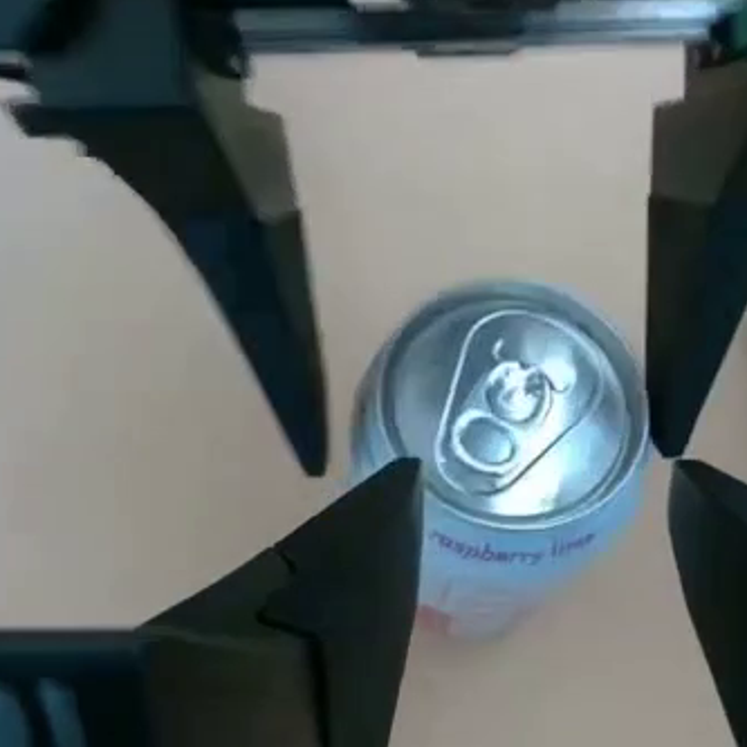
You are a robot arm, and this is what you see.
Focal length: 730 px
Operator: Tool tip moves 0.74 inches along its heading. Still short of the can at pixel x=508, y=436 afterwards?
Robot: yep
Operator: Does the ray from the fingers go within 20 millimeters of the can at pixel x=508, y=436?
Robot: yep
